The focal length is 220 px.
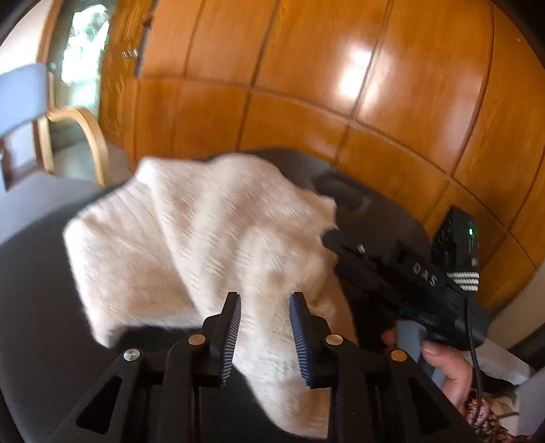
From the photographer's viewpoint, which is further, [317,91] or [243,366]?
[317,91]

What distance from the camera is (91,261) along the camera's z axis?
166mm

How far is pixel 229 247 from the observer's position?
0.639 feet

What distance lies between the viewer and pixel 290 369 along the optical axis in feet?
0.408

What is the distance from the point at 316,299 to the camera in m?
0.163

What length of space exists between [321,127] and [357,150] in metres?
0.141

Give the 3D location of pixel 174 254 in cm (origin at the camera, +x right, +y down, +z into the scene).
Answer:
(-9.3, 3.0, 19.3)

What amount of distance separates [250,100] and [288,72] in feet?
0.582

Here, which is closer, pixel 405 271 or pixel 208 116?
pixel 405 271

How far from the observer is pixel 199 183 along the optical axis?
0.252 meters

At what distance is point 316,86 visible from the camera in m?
0.601

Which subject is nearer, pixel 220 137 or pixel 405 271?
pixel 405 271

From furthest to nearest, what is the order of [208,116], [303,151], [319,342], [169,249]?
[208,116]
[303,151]
[169,249]
[319,342]

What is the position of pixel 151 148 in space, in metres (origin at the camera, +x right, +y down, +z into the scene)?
(-0.660, -0.416, 1.029)

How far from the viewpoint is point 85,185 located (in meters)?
0.387

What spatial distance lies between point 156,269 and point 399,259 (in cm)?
20.8

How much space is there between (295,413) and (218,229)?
173mm

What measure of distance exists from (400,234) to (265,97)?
61.0cm

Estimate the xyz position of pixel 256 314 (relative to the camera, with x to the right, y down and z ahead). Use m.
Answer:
(-0.012, 0.069, 0.152)

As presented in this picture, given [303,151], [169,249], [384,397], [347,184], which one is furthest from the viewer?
[303,151]

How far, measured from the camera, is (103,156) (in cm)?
37.3

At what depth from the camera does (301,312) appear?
9.7 cm

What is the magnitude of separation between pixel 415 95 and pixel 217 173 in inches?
24.56
